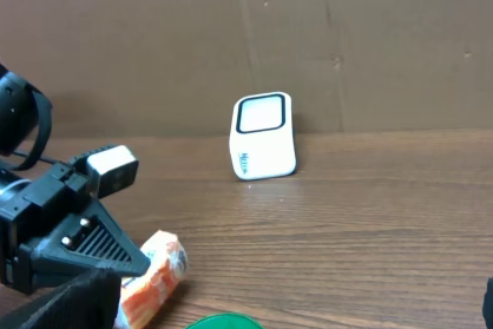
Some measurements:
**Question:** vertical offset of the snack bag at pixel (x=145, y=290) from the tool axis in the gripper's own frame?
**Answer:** For the arm to point straight at the snack bag at pixel (x=145, y=290), its up/down shift in the end effector's frame is 16.0 centimetres down.

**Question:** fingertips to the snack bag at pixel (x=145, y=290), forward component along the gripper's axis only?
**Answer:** The snack bag at pixel (x=145, y=290) lies ahead of the gripper tips, along the gripper axis, by 15.9 centimetres.

